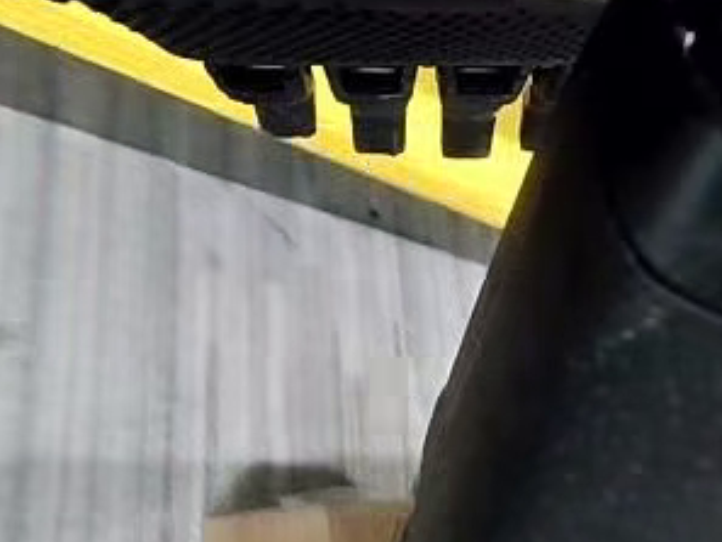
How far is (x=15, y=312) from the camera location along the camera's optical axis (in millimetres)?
659

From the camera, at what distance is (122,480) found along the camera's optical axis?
686mm

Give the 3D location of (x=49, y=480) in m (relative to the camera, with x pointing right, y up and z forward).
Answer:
(-0.246, -0.164, 0.649)

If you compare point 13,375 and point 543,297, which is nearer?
point 543,297

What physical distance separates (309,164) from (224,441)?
0.342 m

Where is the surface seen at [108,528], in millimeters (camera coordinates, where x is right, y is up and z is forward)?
(-206, -210, 670)

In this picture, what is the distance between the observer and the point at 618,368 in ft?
0.222

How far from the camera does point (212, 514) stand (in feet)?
2.401

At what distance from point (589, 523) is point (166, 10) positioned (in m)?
0.069

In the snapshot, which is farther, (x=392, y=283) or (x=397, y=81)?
(x=392, y=283)

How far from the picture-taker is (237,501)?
29.55 inches

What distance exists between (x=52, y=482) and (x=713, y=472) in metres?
0.661

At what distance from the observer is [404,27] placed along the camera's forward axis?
0.078 m

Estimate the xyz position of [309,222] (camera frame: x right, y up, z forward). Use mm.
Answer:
(-60, 60, 894)

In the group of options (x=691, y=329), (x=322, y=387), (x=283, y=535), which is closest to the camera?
(x=691, y=329)

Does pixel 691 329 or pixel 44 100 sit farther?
pixel 44 100

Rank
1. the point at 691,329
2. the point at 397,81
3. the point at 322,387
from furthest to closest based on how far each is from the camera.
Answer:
the point at 322,387, the point at 397,81, the point at 691,329

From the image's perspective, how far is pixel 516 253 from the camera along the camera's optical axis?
0.076 m

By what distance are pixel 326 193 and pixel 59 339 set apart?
35.9 centimetres

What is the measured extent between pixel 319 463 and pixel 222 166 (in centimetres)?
33.7

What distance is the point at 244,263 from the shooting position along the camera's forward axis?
0.816 metres

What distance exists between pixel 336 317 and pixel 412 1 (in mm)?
828

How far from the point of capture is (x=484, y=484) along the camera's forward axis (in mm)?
82
